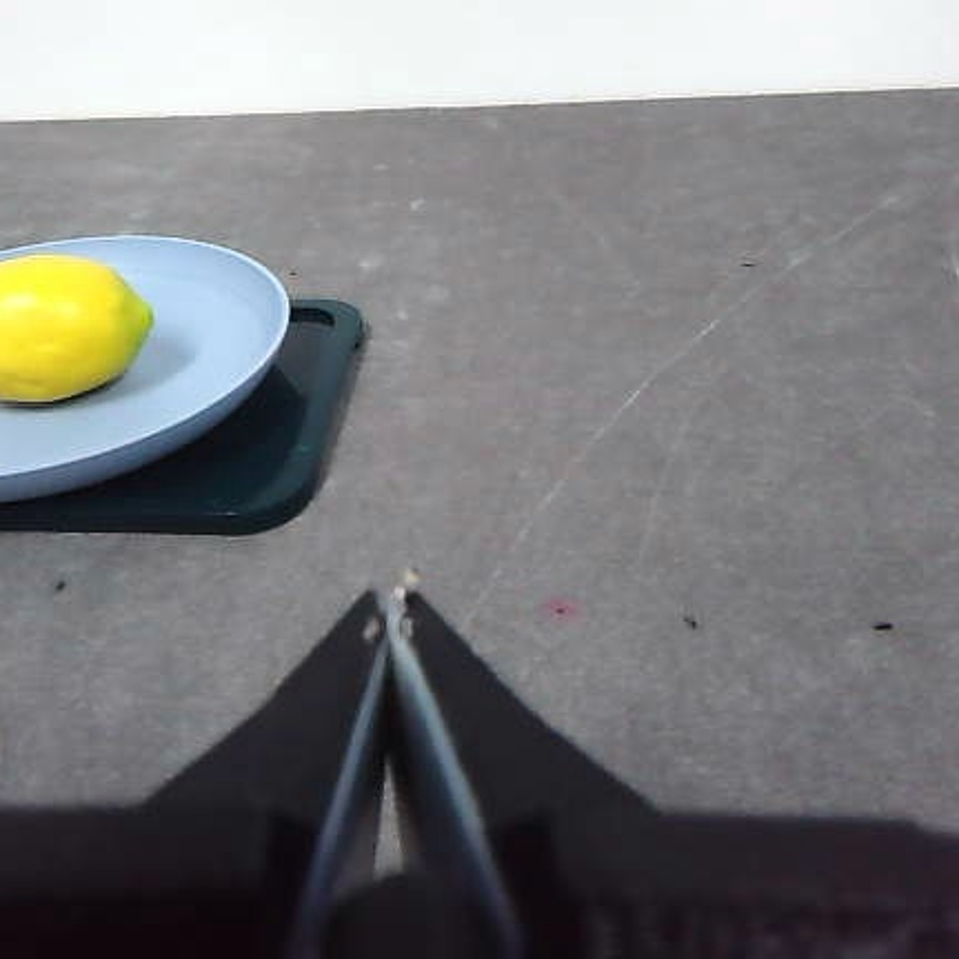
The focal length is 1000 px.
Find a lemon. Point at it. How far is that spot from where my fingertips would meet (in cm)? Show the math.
Where the fingertips would meet: at (398, 663), depth ≈ 12.3 cm
Lemon: at (43, 327), depth ≈ 37.2 cm
Ahead = object depth - fingertip depth = 37.2 - 12.3 = 24.9 cm
Right of the fingertips ≈ -13.0 cm
Down from the fingertips ≈ -6.5 cm
Total distance = √(ahead² + right² + down²) = √(24.9² + (-13.0)² + (-6.5)²) = 28.8 cm
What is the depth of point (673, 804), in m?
0.244
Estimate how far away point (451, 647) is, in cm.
11.1
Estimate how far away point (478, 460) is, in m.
0.370
